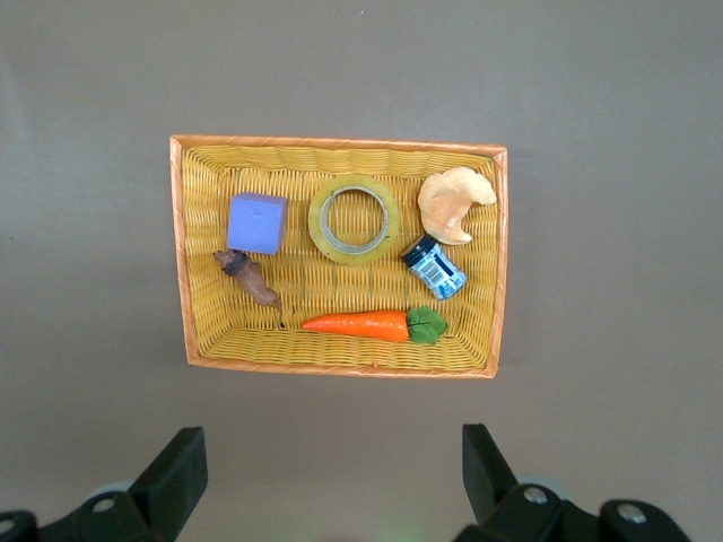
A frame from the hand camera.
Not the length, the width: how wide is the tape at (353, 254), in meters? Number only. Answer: 0.109
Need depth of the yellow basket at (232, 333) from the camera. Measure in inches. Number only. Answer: 23.3
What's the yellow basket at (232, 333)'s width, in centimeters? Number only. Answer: 39.4
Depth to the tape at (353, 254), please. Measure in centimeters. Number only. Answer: 53.9
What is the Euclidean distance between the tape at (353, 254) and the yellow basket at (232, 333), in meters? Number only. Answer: 0.202
